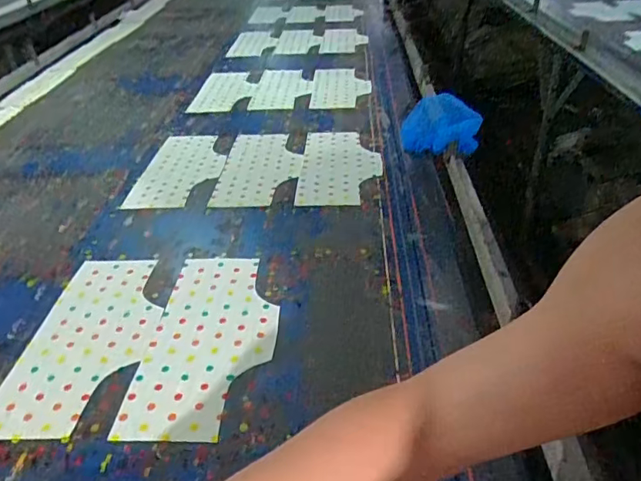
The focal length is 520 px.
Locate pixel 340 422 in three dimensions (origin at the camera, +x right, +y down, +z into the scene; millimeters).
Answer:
(16, 145, 413)

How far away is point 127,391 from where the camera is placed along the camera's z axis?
24.52 inches

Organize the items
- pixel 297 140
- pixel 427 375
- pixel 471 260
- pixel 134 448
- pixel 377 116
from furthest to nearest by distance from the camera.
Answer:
1. pixel 377 116
2. pixel 297 140
3. pixel 471 260
4. pixel 134 448
5. pixel 427 375

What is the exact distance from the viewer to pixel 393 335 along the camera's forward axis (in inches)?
27.30

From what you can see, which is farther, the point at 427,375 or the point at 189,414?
the point at 189,414

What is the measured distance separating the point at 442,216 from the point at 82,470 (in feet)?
2.157

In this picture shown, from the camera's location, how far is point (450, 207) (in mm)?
924

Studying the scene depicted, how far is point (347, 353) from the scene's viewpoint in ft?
2.194

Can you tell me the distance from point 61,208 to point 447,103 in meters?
0.811

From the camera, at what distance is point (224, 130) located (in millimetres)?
1226

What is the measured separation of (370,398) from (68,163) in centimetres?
103.2

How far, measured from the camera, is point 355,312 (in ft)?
2.360

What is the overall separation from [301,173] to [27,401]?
2.039ft

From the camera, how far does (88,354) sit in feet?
2.213

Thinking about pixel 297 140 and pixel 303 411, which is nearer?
pixel 303 411

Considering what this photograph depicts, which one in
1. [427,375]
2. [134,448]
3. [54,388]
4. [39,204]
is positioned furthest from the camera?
[39,204]

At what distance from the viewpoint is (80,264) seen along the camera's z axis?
32.37 inches

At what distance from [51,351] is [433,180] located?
71.2cm

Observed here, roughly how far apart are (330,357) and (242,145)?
63.7cm

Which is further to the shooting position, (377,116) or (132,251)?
(377,116)

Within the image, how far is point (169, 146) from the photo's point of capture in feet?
3.832

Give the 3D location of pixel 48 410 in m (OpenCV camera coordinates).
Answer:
(-0.317, 0.198, 0.601)

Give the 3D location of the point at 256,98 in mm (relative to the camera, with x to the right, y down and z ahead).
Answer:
(-176, -389, 1413)
